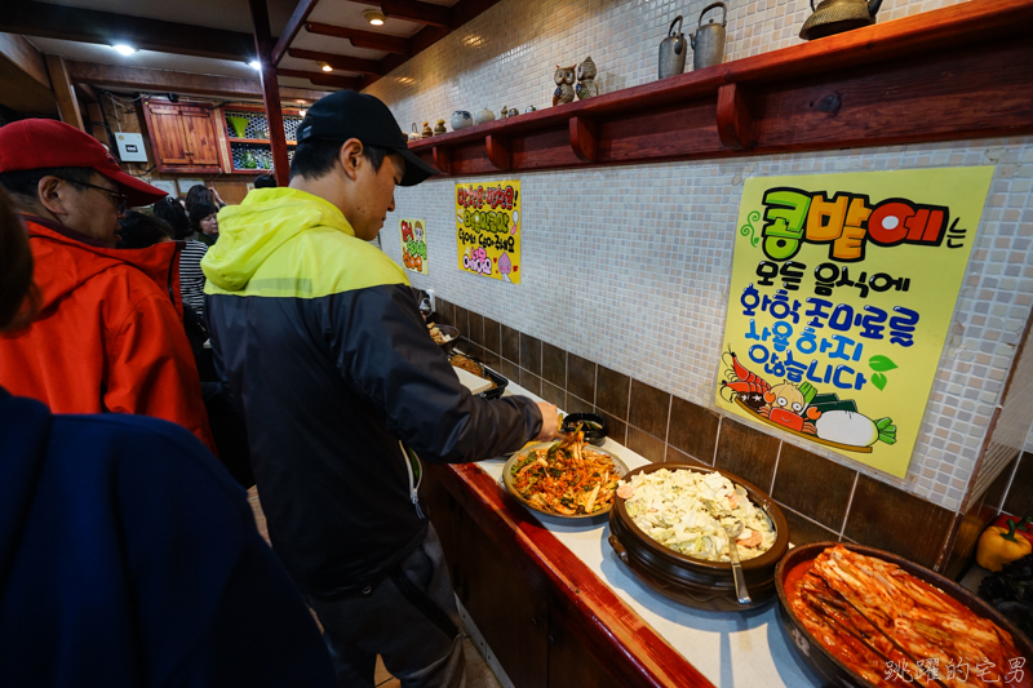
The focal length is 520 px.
<question>closer one? the black food container located at (697, 571) / the stir-fried vegetable dish located at (696, 514)</question>
<answer>The black food container.</answer>
<question>Give me the width of the black food container located at (697, 571), please. (Unit: cm) No need to be exact.</question>
<answer>About 30 centimetres.</answer>
<question>length the stir-fried vegetable dish located at (696, 514) please
(Unit: cm) No need to be exact.</question>
<answer>About 33 centimetres.</answer>
<question>Compute the depth of the serving spoon in camera coordinates. (Unit: cm) No need to be exact.</question>
<answer>About 90 centimetres.</answer>
<question>check: width of the dark jacket sleeve located at (420, 380) < 40 centimetres? Reply YES or NO.</question>
<answer>YES.</answer>
<question>What's the distance to the dark jacket sleeve located at (420, 380) from the camera position in cm? No need to be exact.</question>
<answer>About 90 centimetres.</answer>
<question>How far into the scene is the black baseball cap located at (363, 128), counting from the camera in cm? No need to be exact.</question>
<answer>About 102 centimetres.</answer>
